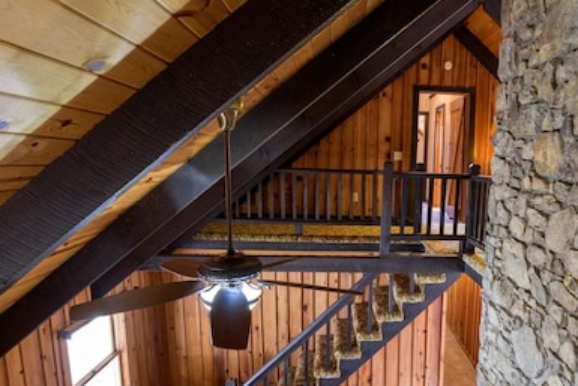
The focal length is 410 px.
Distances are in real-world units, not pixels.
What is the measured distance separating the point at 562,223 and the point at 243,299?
4.63ft

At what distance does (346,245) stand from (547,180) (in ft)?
10.3

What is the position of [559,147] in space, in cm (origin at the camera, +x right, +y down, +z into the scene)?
(113, -19, 158)

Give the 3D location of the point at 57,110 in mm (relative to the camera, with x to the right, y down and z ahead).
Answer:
(-683, -244, 1437)

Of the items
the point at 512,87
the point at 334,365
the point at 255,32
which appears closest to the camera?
the point at 255,32

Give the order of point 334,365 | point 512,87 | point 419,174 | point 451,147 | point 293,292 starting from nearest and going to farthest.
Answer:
point 512,87 → point 419,174 → point 334,365 → point 293,292 → point 451,147

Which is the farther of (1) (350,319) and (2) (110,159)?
(1) (350,319)

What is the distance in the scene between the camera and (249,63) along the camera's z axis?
1368 mm

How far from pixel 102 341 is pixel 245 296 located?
3.52 metres

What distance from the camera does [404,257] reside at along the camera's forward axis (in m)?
3.94

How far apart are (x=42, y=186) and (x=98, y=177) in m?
0.21

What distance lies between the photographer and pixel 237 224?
5.39 m

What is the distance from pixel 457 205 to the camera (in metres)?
3.89

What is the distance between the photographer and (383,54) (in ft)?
11.9

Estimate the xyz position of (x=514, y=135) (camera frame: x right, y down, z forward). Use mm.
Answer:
(1180, -299, 2014)

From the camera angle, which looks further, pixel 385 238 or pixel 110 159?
pixel 385 238

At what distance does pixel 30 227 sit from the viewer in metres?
1.57

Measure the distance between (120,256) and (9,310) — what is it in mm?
793

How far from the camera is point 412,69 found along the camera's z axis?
5.87 meters

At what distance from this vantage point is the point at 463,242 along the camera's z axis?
3854mm

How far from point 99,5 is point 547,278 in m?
1.84

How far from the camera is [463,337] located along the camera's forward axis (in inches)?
298

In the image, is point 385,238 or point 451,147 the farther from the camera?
point 451,147
